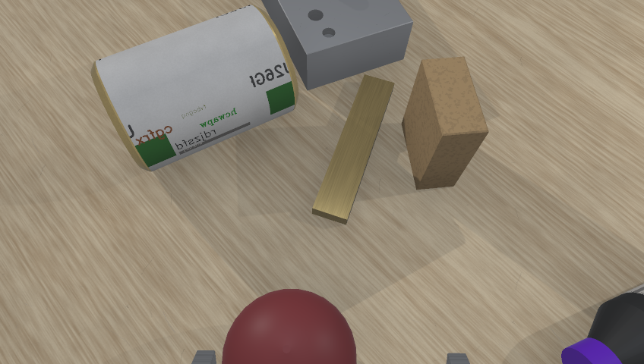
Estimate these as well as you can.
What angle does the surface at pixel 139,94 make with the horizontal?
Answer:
26 degrees
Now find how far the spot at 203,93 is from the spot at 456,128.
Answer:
5.7 in
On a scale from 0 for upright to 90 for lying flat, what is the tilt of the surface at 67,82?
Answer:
90 degrees
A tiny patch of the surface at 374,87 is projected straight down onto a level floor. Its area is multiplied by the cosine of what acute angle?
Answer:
0 degrees
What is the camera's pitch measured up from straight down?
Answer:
26 degrees
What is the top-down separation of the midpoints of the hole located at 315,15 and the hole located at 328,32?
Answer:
0.7 in
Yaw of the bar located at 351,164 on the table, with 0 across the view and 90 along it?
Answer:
71 degrees
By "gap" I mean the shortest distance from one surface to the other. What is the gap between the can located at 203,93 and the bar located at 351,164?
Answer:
1.4 in
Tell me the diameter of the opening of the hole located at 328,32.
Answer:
0.4 in
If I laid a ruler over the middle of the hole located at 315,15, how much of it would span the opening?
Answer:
0.4 in
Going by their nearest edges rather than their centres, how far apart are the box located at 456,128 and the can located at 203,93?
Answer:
2.9 in
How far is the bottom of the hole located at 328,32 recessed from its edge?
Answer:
0.2 in
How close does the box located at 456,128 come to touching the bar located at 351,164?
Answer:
0.5 in
